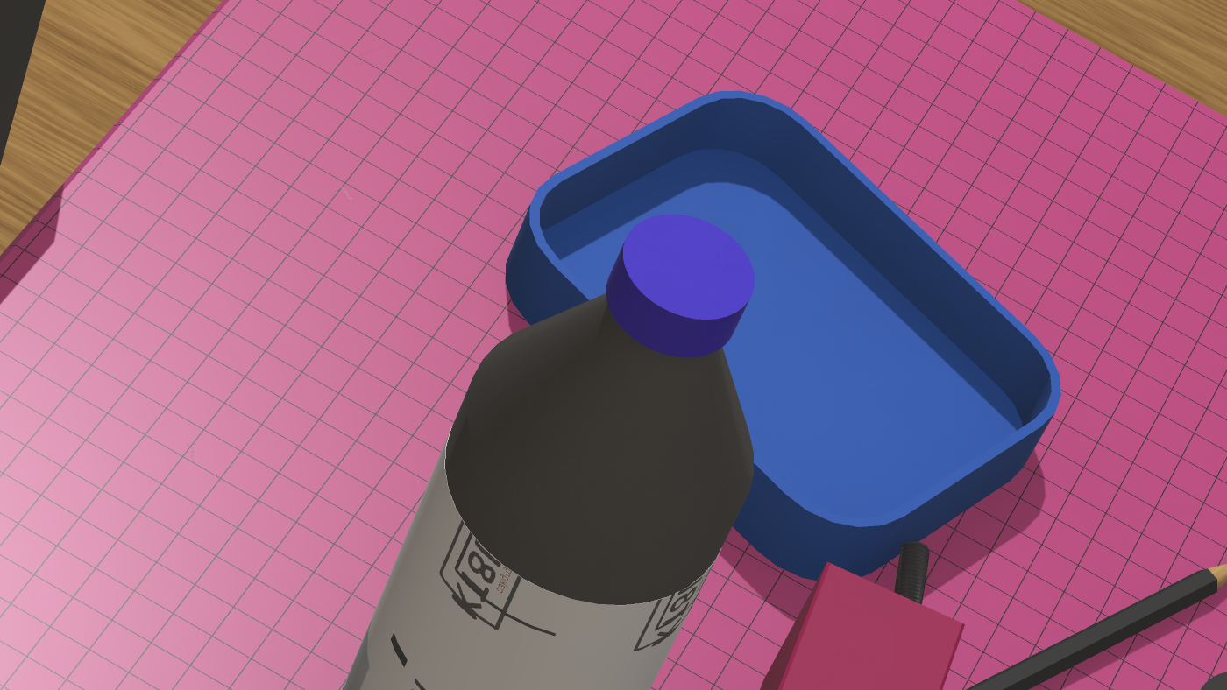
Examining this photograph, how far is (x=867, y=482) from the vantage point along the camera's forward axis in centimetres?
116.7

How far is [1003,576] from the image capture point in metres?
1.163

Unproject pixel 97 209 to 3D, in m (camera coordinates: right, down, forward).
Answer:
(-0.139, -0.036, 1.154)

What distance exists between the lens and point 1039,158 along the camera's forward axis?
4.185ft

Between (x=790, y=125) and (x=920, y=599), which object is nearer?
(x=920, y=599)

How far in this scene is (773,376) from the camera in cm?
118.2

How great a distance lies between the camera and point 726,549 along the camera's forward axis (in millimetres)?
1141

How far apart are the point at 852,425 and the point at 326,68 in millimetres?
181

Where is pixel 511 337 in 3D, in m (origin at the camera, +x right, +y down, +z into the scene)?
(-0.023, -0.002, 0.976)

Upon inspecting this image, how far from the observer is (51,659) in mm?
1054

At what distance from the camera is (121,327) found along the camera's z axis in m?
1.130

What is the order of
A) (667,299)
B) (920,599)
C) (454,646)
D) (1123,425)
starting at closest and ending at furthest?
(667,299)
(454,646)
(920,599)
(1123,425)

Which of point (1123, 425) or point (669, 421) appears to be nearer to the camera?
point (669, 421)

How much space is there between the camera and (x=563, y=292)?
1.156 meters

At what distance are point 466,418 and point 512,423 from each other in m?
0.016

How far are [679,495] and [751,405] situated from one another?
22.5cm

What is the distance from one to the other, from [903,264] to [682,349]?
294 millimetres

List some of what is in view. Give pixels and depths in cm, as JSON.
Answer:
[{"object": "bottle", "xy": [579, 487], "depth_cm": 94.5}]
